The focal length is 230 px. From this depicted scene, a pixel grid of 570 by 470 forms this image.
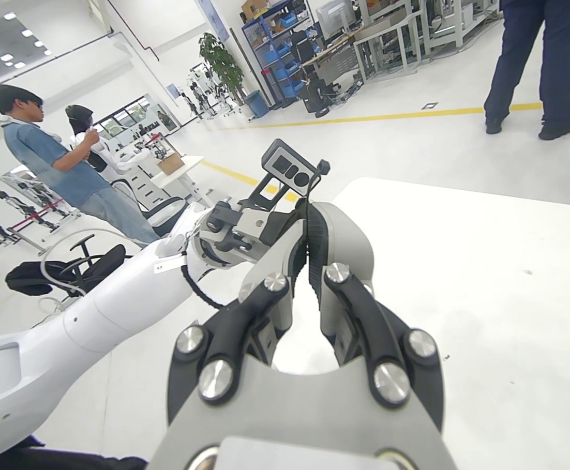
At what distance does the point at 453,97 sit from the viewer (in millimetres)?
2022

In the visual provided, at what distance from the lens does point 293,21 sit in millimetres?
3986

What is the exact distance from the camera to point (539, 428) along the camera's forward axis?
0.266 m

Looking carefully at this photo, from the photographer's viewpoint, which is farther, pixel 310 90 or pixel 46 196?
pixel 46 196

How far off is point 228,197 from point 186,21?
549.0 centimetres

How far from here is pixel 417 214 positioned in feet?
1.836

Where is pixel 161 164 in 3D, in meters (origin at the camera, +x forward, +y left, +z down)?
(2.743, 1.411, -0.832)

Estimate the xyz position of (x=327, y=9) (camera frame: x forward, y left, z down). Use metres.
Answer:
(3.190, -0.655, -3.440)

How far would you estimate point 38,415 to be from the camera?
0.332m

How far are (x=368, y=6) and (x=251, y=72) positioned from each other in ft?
8.109

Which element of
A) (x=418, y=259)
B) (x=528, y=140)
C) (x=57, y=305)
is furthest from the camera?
(x=57, y=305)

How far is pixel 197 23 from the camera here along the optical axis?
5.484 metres

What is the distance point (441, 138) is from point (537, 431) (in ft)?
6.737

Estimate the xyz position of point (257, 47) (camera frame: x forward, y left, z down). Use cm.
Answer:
(426.7, 51.3, -366.6)

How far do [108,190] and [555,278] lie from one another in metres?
2.681

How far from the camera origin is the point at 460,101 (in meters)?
1.924

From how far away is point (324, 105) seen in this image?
3.552 m

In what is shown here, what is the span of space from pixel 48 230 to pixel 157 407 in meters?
6.245

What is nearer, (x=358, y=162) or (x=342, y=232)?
(x=342, y=232)

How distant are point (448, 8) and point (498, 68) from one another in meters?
2.610

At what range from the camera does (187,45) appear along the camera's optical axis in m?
5.656

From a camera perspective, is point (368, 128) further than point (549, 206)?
Yes

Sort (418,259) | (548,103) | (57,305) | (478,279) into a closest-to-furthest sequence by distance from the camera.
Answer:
(478,279)
(418,259)
(548,103)
(57,305)
